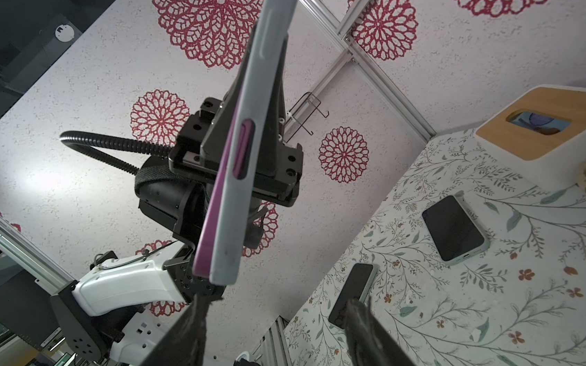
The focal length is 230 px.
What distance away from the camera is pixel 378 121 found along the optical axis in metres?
0.801

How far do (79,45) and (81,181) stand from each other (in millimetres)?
348

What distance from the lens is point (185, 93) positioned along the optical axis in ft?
2.170

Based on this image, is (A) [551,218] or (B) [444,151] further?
(B) [444,151]

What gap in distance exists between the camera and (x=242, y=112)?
8.1cm

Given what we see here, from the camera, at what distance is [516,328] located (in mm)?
296

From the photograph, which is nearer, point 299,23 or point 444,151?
point 444,151

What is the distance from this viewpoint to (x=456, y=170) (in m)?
0.570

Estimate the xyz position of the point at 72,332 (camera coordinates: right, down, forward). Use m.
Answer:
(-0.330, 0.208, 0.323)

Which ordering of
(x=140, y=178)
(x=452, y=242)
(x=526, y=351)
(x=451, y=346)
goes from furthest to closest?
(x=452, y=242) → (x=451, y=346) → (x=526, y=351) → (x=140, y=178)

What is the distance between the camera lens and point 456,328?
34.2 centimetres

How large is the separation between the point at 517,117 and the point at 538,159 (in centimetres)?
12.9

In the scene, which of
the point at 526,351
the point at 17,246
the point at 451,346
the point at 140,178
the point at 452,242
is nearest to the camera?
the point at 140,178

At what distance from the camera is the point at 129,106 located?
629mm

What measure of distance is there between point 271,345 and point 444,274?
495 mm

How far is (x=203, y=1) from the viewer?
0.665 m

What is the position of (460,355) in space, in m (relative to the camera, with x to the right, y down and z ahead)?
(0.216, 0.210, 0.318)

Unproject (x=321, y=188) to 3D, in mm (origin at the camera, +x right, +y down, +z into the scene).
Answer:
(88, 16, 762)

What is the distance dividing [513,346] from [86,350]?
1.888ft

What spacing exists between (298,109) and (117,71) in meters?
0.527

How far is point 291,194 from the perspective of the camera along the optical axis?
0.180 meters

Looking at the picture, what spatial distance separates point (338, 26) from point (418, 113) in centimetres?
36.3
